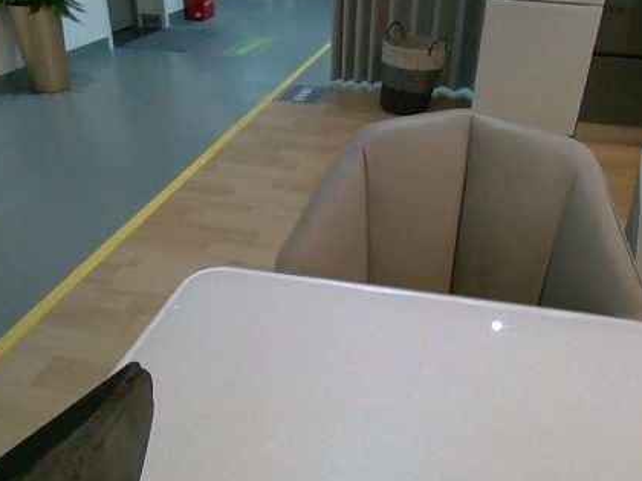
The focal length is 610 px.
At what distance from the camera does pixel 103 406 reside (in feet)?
0.278

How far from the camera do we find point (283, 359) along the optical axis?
65.9cm

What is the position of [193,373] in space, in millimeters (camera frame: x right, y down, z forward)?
(-132, 139, 637)

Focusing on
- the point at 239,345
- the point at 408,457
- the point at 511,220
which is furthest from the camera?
the point at 511,220

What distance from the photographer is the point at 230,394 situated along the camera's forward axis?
1.995 ft

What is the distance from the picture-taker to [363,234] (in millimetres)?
817

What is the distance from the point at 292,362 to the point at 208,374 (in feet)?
0.291

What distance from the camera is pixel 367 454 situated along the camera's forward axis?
538mm

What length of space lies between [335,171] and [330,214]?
56 mm

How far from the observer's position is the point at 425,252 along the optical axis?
2.718 feet

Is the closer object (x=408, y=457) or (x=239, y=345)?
(x=408, y=457)

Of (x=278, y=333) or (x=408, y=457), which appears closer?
(x=408, y=457)

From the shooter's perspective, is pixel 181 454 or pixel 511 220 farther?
pixel 511 220

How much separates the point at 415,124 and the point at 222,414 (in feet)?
1.451

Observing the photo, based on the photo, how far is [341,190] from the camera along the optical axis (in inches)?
31.36

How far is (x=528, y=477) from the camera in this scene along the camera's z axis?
0.510m

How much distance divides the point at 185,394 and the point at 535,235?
18.89 inches

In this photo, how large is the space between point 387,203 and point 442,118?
0.437ft

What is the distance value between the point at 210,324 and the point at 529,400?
1.195 feet

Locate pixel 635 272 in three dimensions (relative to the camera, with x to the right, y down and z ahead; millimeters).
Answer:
(383, 39, 726)

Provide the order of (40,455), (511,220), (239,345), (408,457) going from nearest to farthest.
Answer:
(40,455)
(408,457)
(239,345)
(511,220)

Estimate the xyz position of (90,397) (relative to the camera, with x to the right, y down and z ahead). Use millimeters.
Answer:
(-33, 23, 88)

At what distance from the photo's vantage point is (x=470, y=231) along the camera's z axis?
2.681ft
